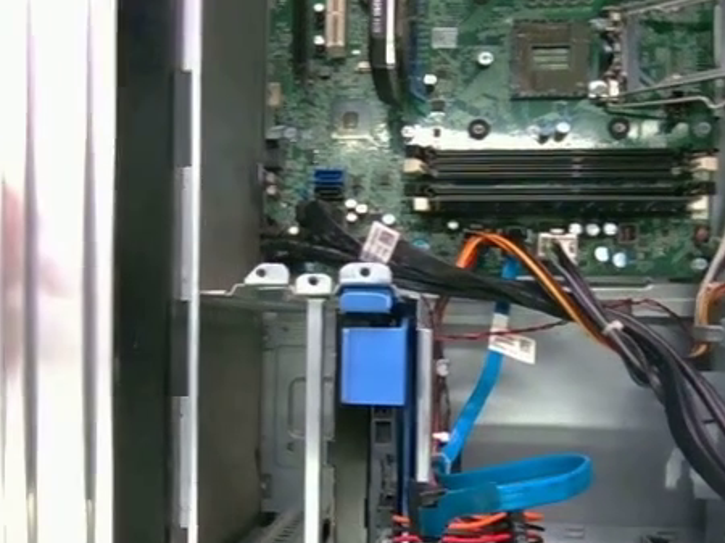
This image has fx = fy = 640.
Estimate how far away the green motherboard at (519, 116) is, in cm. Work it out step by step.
Actual size: about 24.5 cm
Edges: (267, 112), (715, 120)
Size in the image = sqrt((715 - 267)^2 + (120 - 112)^2) = 448 px
Depth = focal length * actual size / size in the image = 640 * 24.5 / 448 = 35.0 cm
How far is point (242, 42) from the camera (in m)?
0.318
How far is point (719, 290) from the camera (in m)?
0.321
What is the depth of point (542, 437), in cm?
37.0
